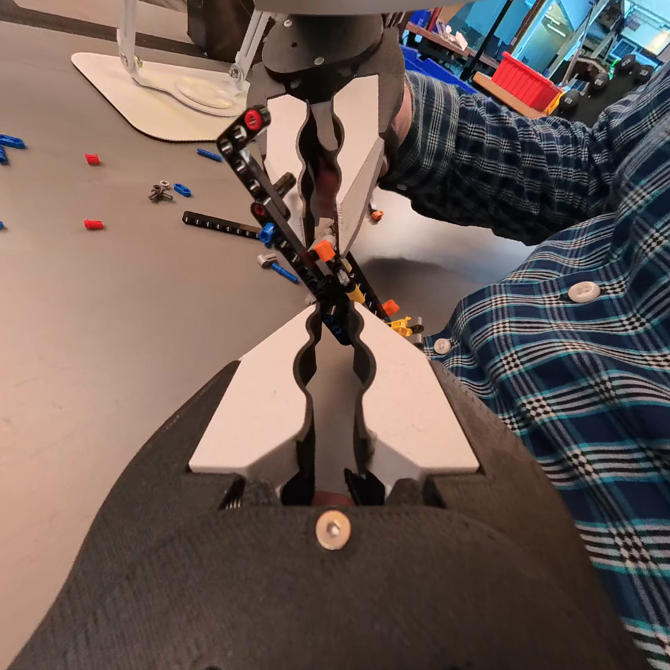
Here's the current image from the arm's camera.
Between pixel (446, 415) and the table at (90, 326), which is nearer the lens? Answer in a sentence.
Pixel (446, 415) is the nearer one.
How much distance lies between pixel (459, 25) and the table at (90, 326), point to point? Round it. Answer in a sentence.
The distance is about 231 inches.
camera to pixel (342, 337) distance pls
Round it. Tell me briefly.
Depth: 6 inches.
